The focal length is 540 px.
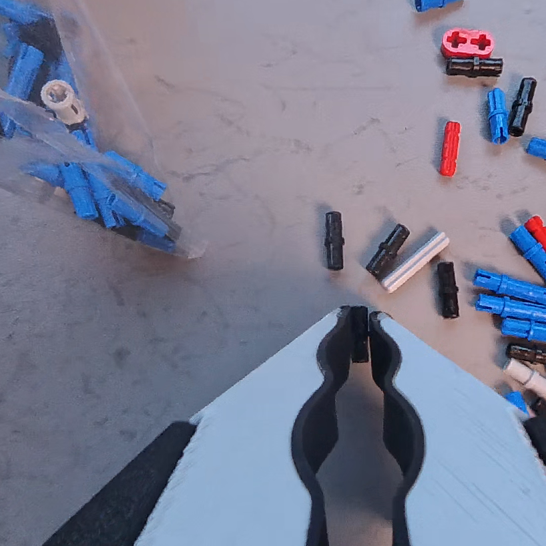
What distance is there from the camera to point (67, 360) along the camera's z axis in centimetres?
16.3

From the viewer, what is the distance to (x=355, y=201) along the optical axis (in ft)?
0.536

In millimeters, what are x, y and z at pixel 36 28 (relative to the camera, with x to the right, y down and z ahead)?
(-66, -68, 188)

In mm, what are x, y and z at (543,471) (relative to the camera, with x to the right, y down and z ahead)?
(43, 31, 75)

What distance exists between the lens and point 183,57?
18.1 centimetres

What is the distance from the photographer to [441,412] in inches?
3.61

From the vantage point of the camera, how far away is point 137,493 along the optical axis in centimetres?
8.1

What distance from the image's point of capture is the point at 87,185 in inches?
6.48

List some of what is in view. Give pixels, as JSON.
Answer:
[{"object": "small black pin", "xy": [360, 335]}]

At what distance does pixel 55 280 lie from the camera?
0.170 metres

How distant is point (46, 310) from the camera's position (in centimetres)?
16.8
